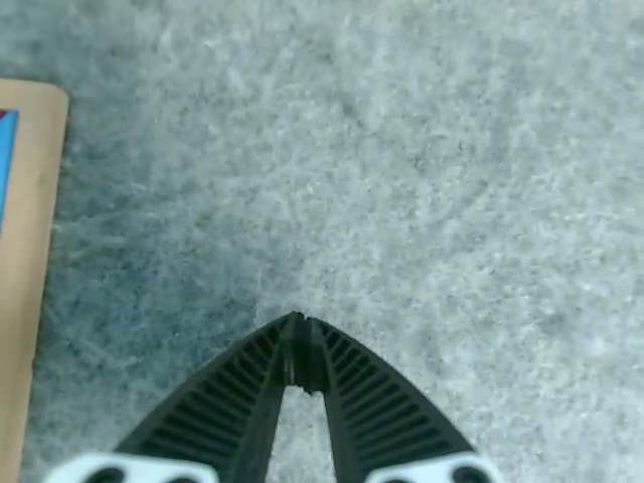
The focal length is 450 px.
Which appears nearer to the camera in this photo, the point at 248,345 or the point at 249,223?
the point at 248,345

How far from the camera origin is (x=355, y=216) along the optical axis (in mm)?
140

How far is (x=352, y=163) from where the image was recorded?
0.141 m

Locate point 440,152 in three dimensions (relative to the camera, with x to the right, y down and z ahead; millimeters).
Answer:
(33, -28, 142)

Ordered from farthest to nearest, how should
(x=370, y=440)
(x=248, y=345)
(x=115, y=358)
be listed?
(x=115, y=358) > (x=248, y=345) > (x=370, y=440)

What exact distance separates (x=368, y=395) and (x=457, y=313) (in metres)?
0.055

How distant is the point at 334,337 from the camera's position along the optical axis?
11.4cm

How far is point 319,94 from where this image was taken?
0.466ft

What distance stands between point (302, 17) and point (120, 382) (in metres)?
0.125

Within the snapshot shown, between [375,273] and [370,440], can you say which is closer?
[370,440]

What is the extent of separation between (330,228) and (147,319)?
0.202 feet

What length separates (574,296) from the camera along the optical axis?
13.9 centimetres

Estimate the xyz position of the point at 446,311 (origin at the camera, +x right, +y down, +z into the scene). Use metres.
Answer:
(0.034, 0.021, 0.139)

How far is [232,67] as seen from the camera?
0.467 ft

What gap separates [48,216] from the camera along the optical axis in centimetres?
13.6

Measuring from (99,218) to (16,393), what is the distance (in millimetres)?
55

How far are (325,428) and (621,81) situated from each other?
0.141 metres

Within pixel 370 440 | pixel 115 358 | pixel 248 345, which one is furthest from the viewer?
pixel 115 358

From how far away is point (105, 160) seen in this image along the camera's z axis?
14.0 cm

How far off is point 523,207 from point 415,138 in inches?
1.56

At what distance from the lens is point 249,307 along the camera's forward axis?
0.138m

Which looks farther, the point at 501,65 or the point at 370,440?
the point at 501,65

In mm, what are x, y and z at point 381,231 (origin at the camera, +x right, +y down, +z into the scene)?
(15, -3, 140)
